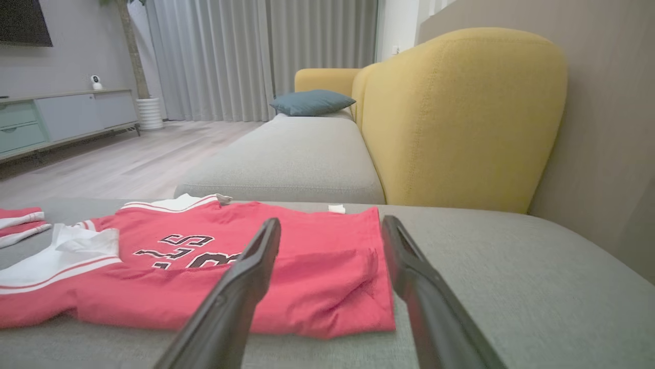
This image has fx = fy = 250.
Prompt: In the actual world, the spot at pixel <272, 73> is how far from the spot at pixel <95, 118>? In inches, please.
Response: Between the spot at pixel <272, 73> and the spot at pixel <95, 118>, the distance is 82 in.

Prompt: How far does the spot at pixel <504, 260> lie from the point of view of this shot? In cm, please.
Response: The spot at pixel <504, 260> lies at roughly 31 cm from the camera.

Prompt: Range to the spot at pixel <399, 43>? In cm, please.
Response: The range from the camera to the spot at pixel <399, 43> is 196 cm.

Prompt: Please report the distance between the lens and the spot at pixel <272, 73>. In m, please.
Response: The camera sees the spot at pixel <272, 73> at a depth of 3.43 m.

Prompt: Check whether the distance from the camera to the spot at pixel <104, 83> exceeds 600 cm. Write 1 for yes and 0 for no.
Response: 0

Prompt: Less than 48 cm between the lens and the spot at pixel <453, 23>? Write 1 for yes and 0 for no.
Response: 0

